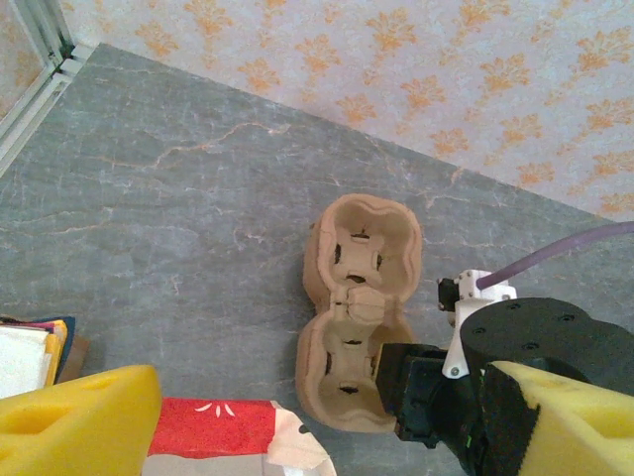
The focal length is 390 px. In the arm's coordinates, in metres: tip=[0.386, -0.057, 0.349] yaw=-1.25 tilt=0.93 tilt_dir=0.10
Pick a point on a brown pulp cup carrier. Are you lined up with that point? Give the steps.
Brown pulp cup carrier: at (362, 258)
Going straight down, the gripper lands at: (259, 403)
Gap right in the picture ≈ 0.123 m
Gap up in the picture ≈ 0.151 m
Picture right, in the arm's axes = (cos(yaw), sin(yaw)) = (cos(-1.25), sin(-1.25)) = (0.315, -0.949)
Picture up, in the arm's axes = (-sin(yaw), cos(yaw)) = (0.949, 0.315)
Move = gap right × picture right + gap up × picture up = 0.123 × (0.315, -0.949) + 0.151 × (0.949, 0.315) = (0.182, -0.069) m
New position = tip + move = (0.386, -0.057) + (0.182, -0.069) = (0.568, -0.126) m
Length of the move = √(0.182² + (-0.069)²) = 0.195 m
Lined up (within 0.02 m)? 0.195 ≥ 0.02, so no
